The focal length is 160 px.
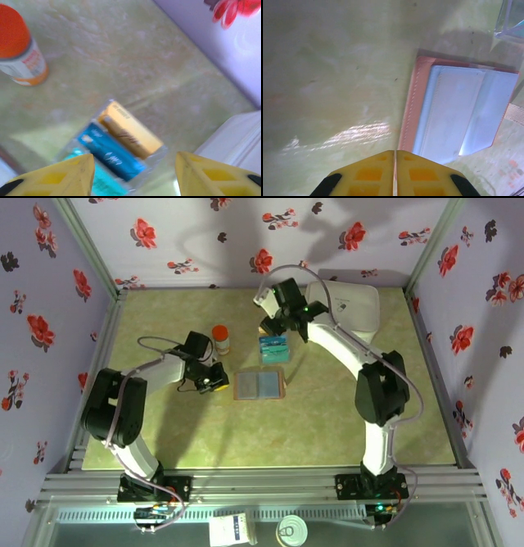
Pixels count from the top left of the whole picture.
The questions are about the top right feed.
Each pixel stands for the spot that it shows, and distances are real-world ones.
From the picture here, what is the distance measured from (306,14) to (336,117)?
5.6cm

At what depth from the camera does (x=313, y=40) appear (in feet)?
0.253

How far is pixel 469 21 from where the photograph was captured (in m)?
0.126

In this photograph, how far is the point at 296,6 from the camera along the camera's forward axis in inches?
2.73

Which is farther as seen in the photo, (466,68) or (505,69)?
(505,69)

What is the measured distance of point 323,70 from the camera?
84 millimetres

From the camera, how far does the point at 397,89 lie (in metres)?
0.113

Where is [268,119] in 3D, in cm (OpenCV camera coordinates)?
(-6.2, 1.1, 7.9)

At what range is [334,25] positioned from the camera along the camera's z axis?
80 millimetres

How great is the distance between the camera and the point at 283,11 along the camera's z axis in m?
0.068

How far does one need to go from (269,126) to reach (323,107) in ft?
0.088

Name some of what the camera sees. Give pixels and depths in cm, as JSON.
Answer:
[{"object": "table", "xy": [324, 81], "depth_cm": 8.6}, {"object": "card holder", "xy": [458, 114], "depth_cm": 14.0}]

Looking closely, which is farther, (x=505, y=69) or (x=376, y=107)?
(x=505, y=69)

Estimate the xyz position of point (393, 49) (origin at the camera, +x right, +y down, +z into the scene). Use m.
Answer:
(0.000, -0.030, 0.101)

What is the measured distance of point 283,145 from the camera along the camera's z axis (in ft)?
0.283

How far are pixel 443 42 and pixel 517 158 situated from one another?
0.352 metres

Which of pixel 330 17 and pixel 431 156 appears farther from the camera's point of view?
pixel 431 156

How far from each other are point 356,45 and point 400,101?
0.050 metres
